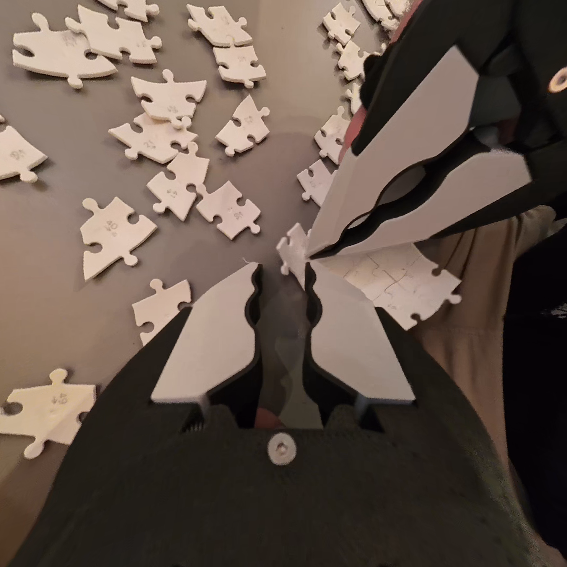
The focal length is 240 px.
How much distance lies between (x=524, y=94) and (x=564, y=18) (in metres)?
0.021

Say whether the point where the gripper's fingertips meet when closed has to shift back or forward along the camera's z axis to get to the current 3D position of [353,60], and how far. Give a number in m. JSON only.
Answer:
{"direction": "forward", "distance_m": 0.051}

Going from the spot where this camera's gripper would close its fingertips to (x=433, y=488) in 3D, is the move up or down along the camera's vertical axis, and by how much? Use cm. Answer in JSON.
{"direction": "down", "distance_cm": 4.8}

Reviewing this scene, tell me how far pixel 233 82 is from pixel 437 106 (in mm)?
131

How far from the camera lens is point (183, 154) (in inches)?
5.27

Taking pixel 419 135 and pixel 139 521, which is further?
pixel 419 135

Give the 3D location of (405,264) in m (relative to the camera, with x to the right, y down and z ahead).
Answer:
(0.089, -0.014, 0.173)

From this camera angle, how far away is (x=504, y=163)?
93 mm

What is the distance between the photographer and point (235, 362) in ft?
0.234

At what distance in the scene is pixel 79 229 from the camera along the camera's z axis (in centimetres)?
11.4

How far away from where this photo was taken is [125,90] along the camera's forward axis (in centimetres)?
12.9

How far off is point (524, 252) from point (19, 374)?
1.433 feet

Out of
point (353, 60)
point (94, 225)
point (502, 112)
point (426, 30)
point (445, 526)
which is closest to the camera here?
point (445, 526)

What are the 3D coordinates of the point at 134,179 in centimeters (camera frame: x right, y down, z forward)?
(-7.9, -5.5, 12.6)

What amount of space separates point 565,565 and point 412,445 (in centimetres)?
31.5

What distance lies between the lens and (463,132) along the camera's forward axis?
0.287 ft

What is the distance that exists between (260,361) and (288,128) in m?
0.161

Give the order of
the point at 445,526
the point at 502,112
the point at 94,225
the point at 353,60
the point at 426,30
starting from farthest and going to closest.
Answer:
the point at 353,60
the point at 94,225
the point at 502,112
the point at 426,30
the point at 445,526

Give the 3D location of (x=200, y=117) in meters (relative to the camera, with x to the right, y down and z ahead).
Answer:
(-0.050, -0.100, 0.143)

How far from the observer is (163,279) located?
126 mm

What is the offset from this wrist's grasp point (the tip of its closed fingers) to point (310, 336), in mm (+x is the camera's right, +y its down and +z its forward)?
(9, 28, -62)

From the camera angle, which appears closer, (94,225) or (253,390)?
(253,390)

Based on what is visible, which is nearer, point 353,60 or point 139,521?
point 139,521

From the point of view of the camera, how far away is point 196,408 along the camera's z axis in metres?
0.061

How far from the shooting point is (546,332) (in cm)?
20.7

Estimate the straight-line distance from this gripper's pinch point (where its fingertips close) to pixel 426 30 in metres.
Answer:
0.106

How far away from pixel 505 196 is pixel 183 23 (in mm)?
202
